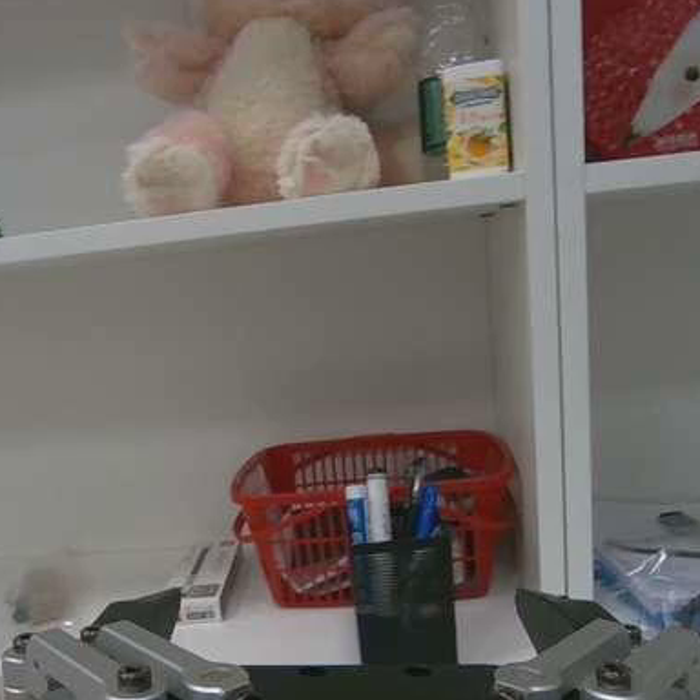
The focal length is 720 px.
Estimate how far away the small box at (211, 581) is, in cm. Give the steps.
Actual size ≈ 5.7 cm
Edges: (174, 581), (232, 581)
Apparent size = 232 − 174 = 58 px
Depth = focal length × actual size ÷ apparent size = 720 × 5.7 ÷ 58 = 70.8 cm
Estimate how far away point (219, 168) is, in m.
0.542
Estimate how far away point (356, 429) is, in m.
0.768
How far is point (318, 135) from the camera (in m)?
0.495
